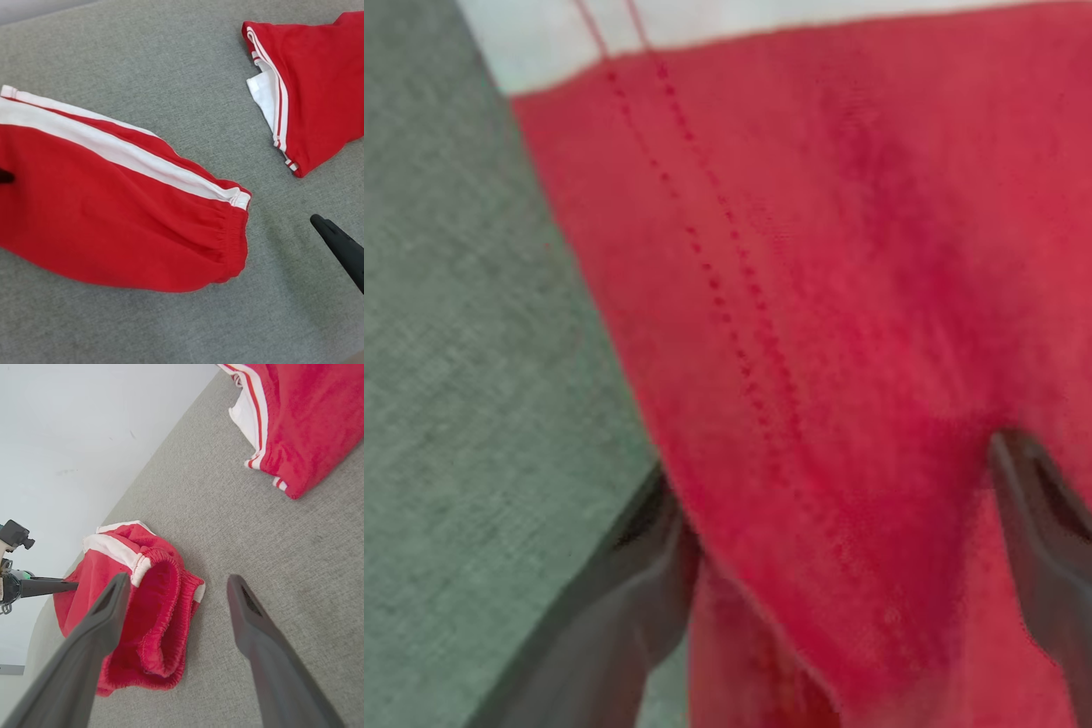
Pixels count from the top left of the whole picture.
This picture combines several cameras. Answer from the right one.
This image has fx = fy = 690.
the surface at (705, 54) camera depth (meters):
0.087
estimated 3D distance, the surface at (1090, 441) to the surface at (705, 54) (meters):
0.079
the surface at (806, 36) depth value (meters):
0.086
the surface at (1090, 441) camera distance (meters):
0.099
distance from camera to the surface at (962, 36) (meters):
0.086
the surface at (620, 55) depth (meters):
0.087
